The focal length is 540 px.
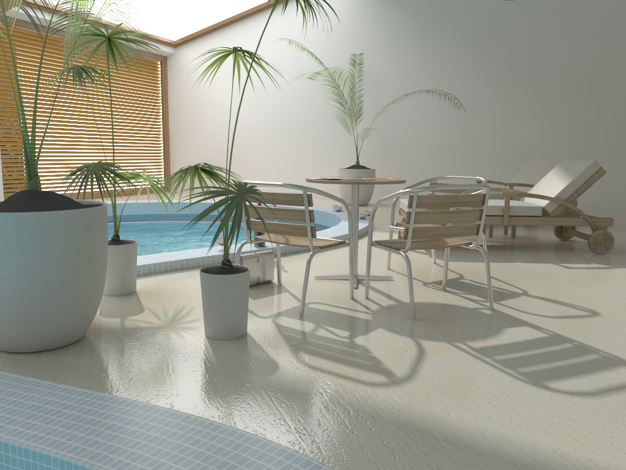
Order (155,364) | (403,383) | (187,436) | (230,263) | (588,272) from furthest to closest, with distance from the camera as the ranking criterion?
1. (588,272)
2. (230,263)
3. (155,364)
4. (403,383)
5. (187,436)

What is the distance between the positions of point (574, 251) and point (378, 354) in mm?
3507

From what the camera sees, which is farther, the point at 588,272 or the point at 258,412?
the point at 588,272

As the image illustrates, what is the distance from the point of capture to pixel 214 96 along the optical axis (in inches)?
459

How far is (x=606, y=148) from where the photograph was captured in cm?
876

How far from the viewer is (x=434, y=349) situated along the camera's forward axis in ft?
8.24

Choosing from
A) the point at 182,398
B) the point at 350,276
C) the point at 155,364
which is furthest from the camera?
the point at 350,276

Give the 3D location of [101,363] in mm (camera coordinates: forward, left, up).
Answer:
(2319, 906, -548)

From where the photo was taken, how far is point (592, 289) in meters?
3.69

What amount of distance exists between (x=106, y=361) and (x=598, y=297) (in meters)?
2.96

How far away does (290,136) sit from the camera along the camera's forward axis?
1105 cm

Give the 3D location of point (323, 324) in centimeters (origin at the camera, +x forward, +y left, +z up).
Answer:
(287, -5, -47)

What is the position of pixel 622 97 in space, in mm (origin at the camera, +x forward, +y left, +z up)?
(8580, -4901, 2172)

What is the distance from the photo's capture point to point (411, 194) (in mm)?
10172

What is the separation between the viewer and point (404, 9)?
9.79 m

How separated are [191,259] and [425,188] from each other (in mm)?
2092

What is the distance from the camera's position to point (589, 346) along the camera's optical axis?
2.58m

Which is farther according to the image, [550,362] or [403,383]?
[550,362]

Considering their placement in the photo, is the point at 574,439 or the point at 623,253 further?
the point at 623,253

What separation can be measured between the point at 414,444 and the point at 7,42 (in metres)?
9.66

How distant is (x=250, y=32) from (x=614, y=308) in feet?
31.6

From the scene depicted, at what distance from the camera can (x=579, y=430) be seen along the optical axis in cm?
178

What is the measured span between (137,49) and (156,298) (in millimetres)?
9295
